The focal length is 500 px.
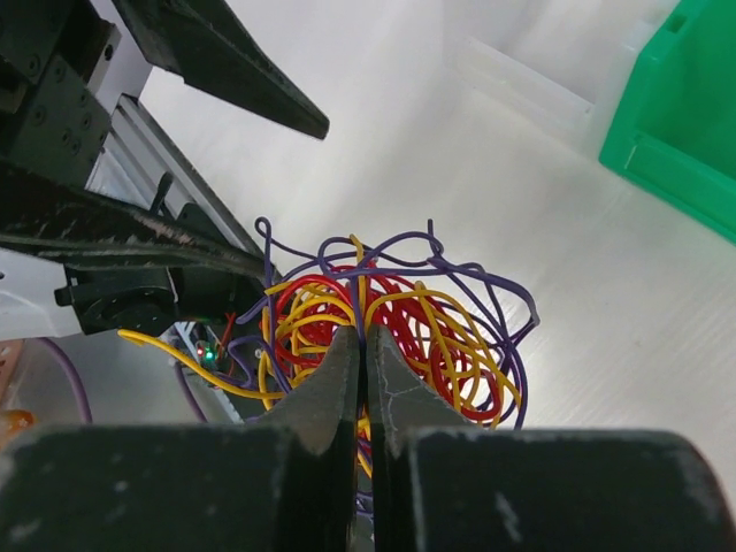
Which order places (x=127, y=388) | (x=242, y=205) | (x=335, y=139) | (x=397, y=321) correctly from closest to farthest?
(x=397, y=321), (x=335, y=139), (x=242, y=205), (x=127, y=388)

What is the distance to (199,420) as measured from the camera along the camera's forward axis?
488mm

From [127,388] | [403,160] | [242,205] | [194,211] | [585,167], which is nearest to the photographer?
[585,167]

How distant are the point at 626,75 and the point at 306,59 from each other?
11.34 inches

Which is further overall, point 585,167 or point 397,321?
point 585,167

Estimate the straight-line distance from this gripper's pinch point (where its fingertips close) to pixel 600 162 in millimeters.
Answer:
188

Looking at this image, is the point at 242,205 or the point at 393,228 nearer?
the point at 393,228

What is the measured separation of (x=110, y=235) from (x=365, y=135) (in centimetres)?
27.9

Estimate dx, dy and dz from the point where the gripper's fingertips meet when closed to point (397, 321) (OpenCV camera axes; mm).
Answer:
(11, -2, 17)

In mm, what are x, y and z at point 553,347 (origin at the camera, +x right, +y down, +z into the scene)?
(114, 44, 303)

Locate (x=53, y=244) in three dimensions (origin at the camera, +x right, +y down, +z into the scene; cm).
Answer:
(-8.4, -0.9, 13.3)

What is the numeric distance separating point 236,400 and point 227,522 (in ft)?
1.483

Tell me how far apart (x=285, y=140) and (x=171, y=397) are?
0.950ft

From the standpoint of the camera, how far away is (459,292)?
1.102 feet

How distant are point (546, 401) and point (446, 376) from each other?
0.540 feet

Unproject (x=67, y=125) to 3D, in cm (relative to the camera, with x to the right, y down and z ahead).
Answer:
(-10.0, -5.0, 16.5)

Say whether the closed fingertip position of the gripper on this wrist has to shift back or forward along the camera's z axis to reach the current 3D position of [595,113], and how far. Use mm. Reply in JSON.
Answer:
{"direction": "forward", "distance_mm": 100}

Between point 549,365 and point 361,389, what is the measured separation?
0.233m

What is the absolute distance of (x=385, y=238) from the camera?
37.7 centimetres

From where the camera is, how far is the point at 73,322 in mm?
345

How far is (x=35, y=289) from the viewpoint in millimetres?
332

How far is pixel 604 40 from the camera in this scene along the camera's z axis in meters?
0.295

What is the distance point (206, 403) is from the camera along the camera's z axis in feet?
1.586

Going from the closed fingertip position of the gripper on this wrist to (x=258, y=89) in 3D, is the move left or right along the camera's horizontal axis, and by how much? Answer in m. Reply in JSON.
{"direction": "left", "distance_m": 0.039}

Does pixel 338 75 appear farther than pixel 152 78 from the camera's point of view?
No

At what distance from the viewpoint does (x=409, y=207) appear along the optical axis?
0.366 meters

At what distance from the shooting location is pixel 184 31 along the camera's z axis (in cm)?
15.9
